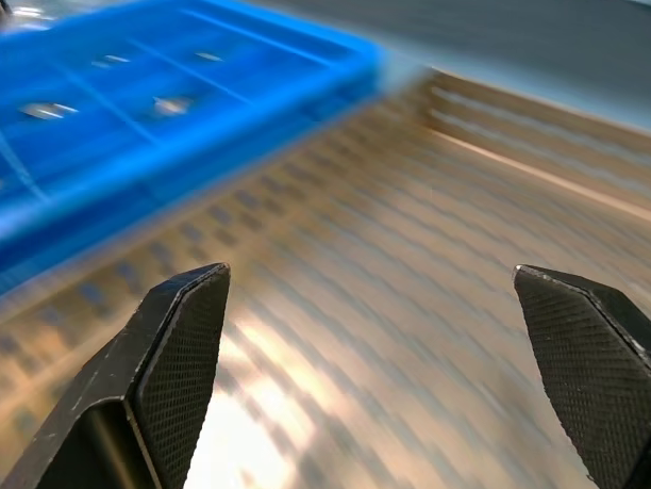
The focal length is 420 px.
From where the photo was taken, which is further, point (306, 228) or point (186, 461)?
point (306, 228)

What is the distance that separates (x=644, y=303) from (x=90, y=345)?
23.0 centimetres

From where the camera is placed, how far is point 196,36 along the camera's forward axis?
34.1 cm

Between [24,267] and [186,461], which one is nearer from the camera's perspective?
[186,461]

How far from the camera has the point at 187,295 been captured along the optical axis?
3.06 inches

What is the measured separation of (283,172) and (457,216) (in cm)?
9.9

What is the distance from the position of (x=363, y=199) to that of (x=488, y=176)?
0.250 feet

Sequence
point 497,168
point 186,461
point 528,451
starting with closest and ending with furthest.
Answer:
point 186,461 → point 528,451 → point 497,168

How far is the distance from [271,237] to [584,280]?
0.151m

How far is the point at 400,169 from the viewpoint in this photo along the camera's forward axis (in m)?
0.245

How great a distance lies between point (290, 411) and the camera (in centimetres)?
15.2

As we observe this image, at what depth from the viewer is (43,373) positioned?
0.157m

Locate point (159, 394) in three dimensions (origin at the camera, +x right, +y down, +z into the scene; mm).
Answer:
(-26, 23, 64)

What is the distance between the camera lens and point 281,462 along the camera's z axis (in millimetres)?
139

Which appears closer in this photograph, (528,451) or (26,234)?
(528,451)

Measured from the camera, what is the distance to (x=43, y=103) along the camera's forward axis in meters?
0.293

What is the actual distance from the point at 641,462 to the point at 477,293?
0.127m

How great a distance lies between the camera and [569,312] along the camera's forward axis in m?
0.080

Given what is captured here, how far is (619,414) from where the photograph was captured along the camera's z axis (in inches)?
2.60

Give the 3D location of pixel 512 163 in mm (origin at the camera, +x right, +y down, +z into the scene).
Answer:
(111, -48, 247)

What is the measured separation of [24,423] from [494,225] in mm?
218

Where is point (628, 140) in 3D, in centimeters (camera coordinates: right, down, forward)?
(15.1, -5.2, 20.6)

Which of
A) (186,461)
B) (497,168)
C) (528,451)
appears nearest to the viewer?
(186,461)
